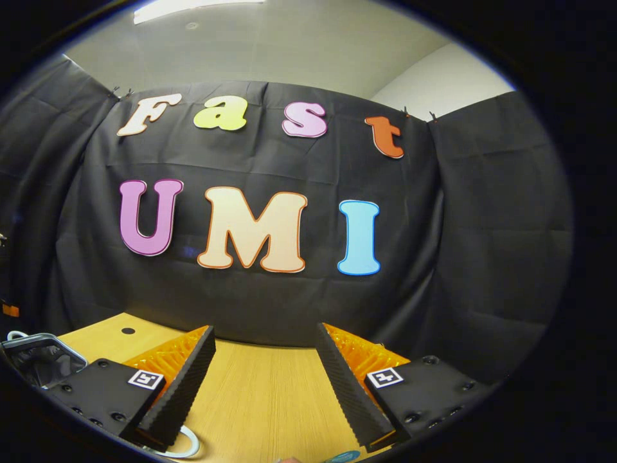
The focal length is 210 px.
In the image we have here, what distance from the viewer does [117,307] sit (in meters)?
0.518

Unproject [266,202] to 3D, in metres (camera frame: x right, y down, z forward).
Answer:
(-0.144, -0.113, 0.700)

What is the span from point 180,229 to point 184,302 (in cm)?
29.8

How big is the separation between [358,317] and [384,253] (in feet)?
0.980

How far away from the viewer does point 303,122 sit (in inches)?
31.19

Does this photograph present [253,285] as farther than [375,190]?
No

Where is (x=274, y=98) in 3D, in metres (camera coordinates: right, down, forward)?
(-0.123, -0.719, 0.782)

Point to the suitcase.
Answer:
(40,357)

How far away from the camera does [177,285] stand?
0.582m

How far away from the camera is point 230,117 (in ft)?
2.327

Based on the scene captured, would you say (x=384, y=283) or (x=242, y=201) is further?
(x=384, y=283)

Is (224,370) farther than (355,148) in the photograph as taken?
No

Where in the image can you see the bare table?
(261, 399)

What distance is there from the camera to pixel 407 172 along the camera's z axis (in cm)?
87.1

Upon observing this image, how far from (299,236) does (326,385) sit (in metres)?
0.580

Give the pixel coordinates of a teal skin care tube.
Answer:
(344, 456)

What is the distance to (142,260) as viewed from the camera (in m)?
0.552

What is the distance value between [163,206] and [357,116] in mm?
975

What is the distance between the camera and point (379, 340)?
80.2cm

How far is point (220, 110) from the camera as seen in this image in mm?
704
